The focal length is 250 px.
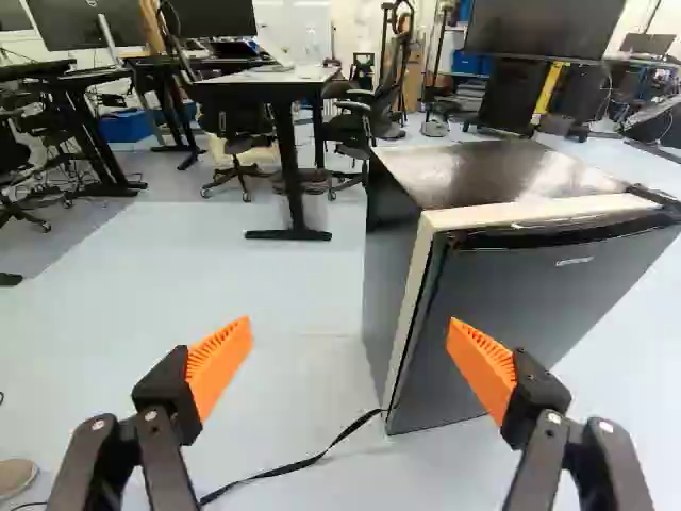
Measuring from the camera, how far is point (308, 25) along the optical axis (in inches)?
148.71

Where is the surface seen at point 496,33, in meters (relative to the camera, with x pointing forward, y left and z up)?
(3.113, -1.830, 2.927)

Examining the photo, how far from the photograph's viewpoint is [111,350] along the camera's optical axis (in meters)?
1.09

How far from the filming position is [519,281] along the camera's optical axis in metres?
0.41

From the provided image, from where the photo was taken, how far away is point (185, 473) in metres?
0.08

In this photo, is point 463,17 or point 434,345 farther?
point 463,17

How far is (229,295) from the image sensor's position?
4.339 feet

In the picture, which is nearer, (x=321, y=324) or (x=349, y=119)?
(x=321, y=324)

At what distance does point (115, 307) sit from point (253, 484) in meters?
1.14

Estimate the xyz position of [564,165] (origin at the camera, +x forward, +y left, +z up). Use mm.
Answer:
(547, -467, 220)

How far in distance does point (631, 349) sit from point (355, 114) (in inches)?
77.92

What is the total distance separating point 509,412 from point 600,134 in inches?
223.51

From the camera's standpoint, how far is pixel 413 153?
1.952ft

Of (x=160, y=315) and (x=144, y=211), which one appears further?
(x=144, y=211)

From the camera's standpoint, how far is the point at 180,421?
4.31 inches

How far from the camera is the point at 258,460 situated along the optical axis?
2.607 feet

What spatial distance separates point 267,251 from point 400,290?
1.24 m
